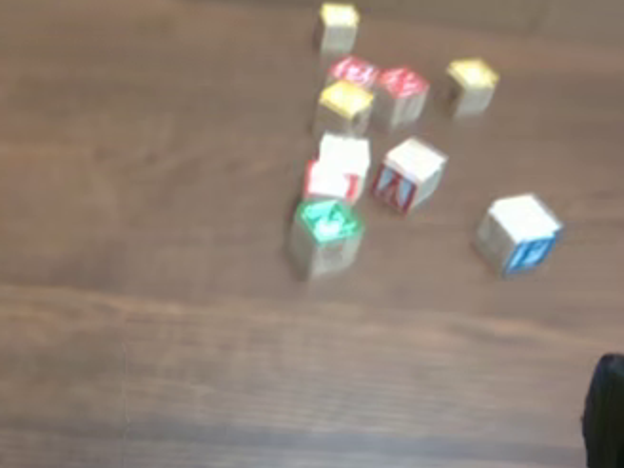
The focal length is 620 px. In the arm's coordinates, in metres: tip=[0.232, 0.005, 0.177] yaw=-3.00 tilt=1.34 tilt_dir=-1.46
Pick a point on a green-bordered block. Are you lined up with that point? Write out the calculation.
Green-bordered block: at (324, 236)
Going straight down, the gripper lands: below the image
Error right in the image ≈ 0.058 m
Error up in the image ≈ 0.188 m
Image right, in the arm's axes = (cos(yaw), sin(yaw)) = (cos(-3.00), sin(-3.00)) = (-0.990, -0.141)
Image up, in the arm's axes = (-sin(yaw), cos(yaw)) = (0.141, -0.990)
Move = error right · image right + error up · image up = 0.058 · (-0.990, -0.141) + 0.188 · (0.141, -0.990) = (-0.031, -0.194) m
New position = tip + move = (0.232, 0.005) + (-0.031, -0.194) = (0.201, -0.189) m
Distance to move = √((-0.031)² + (-0.194)²) = 0.196 m
Lined up (within 0.02 m)? 0.196 ≥ 0.02, so no
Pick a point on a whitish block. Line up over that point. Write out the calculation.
Whitish block: at (520, 227)
Going straight down, the gripper lands: below the image
Error right in the image ≈ 0.178 m
Error up in the image ≈ 0.209 m
Image right, in the arm's axes = (cos(yaw), sin(yaw)) = (cos(-3.00), sin(-3.00)) = (-0.990, -0.141)
Image up, in the arm's axes = (-sin(yaw), cos(yaw)) = (0.141, -0.990)
Move = error right · image right + error up · image up = 0.178 · (-0.990, -0.141) + 0.209 · (0.141, -0.990) = (-0.147, -0.232) m
New position = tip + move = (0.232, 0.005) + (-0.147, -0.232) = (0.085, -0.227) m
Distance to move = √((-0.147)² + (-0.232)²) = 0.275 m
Lined up before moving (within 0.02 m)? 0.275 ≥ 0.02, so no
